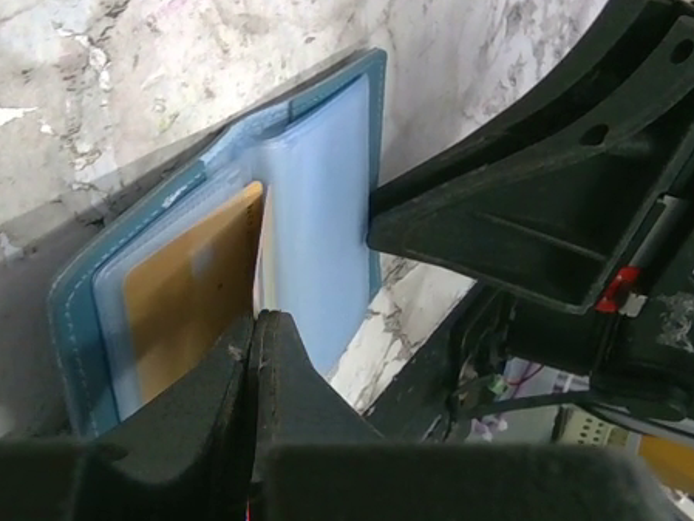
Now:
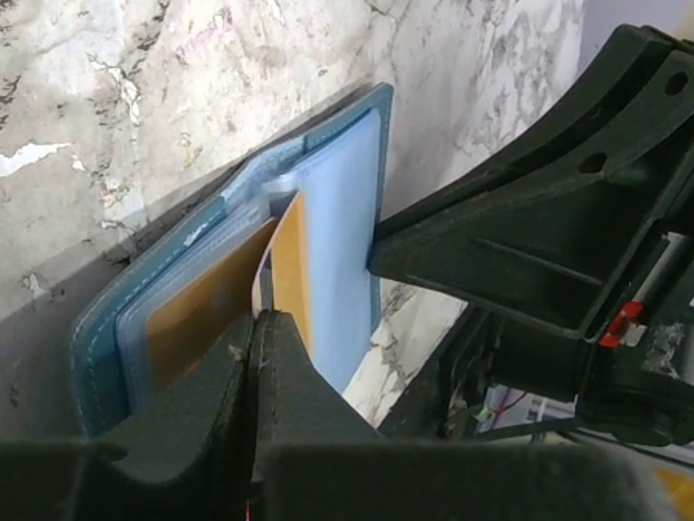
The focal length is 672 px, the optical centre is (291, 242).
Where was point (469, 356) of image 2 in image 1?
[482, 327]
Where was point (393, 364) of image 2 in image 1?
[396, 332]
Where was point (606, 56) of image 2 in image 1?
[606, 17]
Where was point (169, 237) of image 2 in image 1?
[146, 199]
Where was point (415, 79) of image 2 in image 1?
[415, 47]
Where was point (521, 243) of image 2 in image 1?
[515, 211]
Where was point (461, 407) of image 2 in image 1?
[472, 377]
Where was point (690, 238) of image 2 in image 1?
[687, 203]
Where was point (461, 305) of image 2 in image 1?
[474, 276]
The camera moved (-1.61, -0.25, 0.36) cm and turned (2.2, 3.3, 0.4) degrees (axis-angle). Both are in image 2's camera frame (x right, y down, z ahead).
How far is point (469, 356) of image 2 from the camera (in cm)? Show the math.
Match in image 1: (482, 327)
Lens distortion: small
Corrected for the turn = (482, 327) rotated by (-2.2, -3.3, -0.4) degrees = (442, 351)
Parallax in x = 442 - 469 = -27 px
Pixels from centre = 442 - 291 = 151 px
Depth = (focal length * move right - pixels from centre * move ahead) / parallax = (672 * (-1.61) - 151 * 0.36) / (-27) = (-1081.92 - 54.36) / (-27) = -1136.28 / (-27) = 42.1 cm
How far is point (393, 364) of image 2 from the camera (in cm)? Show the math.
Match in image 1: (396, 332)
Lens distortion: small
Corrected for the turn = (396, 332) rotated by (-2.2, -3.3, -0.4) degrees = (358, 357)
Parallax in x = 358 - 393 = -35 px
Pixels from centre = 358 - 291 = 67 px
Depth = (focal length * move right - pixels from centre * move ahead) / parallax = (672 * (-1.61) - 67 * 0.36) / (-35) = (-1081.92 - 24.12) / (-35) = -1106.04 / (-35) = 31.6 cm
